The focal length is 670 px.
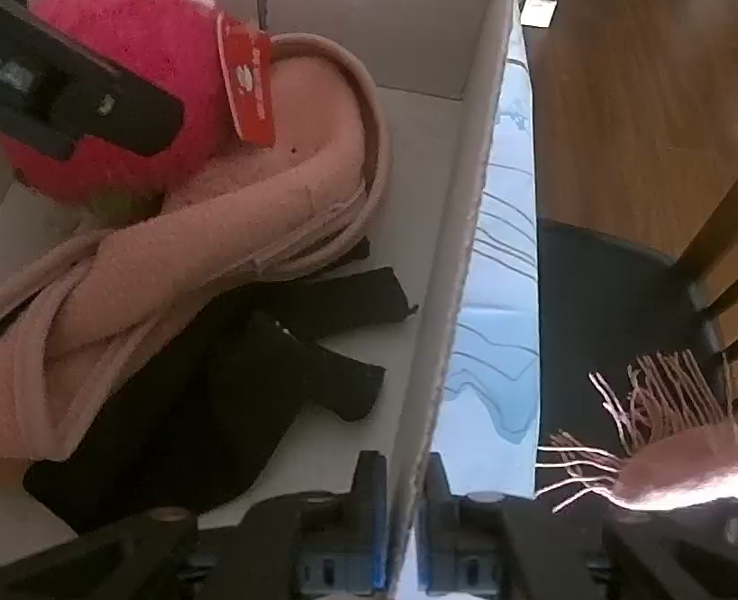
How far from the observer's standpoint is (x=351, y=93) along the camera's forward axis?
0.832ft

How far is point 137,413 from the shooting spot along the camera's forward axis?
203mm

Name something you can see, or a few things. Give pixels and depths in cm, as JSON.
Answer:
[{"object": "black garment", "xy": [237, 397], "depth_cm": 22.2}, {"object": "pink garment", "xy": [165, 289], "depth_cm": 20.0}]

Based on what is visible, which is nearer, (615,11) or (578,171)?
(578,171)

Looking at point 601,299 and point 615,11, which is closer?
point 601,299

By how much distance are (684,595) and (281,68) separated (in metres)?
0.241

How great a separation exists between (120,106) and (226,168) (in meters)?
0.083

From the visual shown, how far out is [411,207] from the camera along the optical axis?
0.284 m

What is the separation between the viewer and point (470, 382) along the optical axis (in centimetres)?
25.1

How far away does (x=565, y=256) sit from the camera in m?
0.675

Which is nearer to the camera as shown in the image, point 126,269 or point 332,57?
point 126,269

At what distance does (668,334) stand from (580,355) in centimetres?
10.2

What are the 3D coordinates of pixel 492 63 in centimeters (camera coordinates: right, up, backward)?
(3.6, 7.0, -18.6)

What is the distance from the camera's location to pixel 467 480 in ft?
0.766

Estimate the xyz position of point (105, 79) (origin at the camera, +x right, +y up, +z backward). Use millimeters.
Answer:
(-58, 48, -132)

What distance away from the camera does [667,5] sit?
60.91 inches

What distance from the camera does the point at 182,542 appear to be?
0.078 m

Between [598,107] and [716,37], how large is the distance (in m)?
0.534
